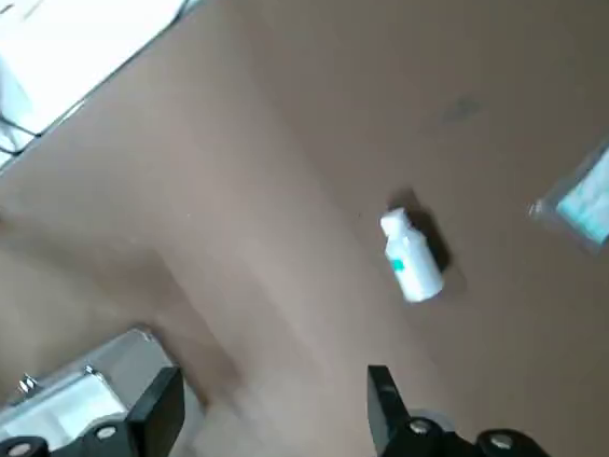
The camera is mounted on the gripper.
How far off is pixel (x=492, y=391) from whoever took this picture, in cm? Return JSON. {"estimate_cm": 51.9}
How far off is pixel (x=105, y=355) from whoever took this picture, in cm? Return JSON. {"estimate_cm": 48.4}
Between pixel (x=349, y=164) and pixel (x=497, y=286), how far is it, in cm? Return JSON. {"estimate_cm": 22.5}
